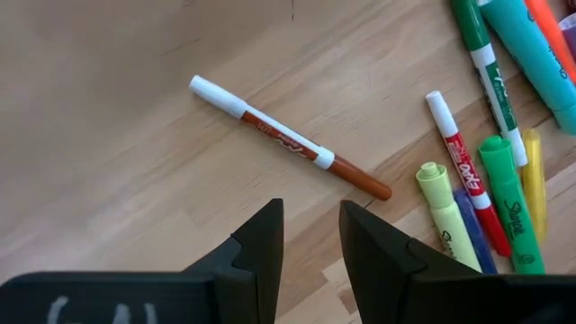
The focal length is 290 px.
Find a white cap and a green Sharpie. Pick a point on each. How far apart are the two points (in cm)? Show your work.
White cap: at (219, 96), depth ~ 15.7 cm
Green Sharpie: at (507, 194), depth ~ 20.0 cm
Offset in the image plane ~ 19.7 cm
Depth offset = 20.0 - 15.7 = 4.3 cm
Straight-line distance = sqrt(offset in the image plane**2 + depth offset**2) = sqrt(19.7**2 + 4.3**2) = 20.2 cm
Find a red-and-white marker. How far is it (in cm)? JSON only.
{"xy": [466, 171], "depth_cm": 19.5}
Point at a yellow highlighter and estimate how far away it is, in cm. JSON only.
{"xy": [445, 213], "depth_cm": 19.3}
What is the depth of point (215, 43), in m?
0.16
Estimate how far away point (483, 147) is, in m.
0.20
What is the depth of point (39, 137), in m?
0.15
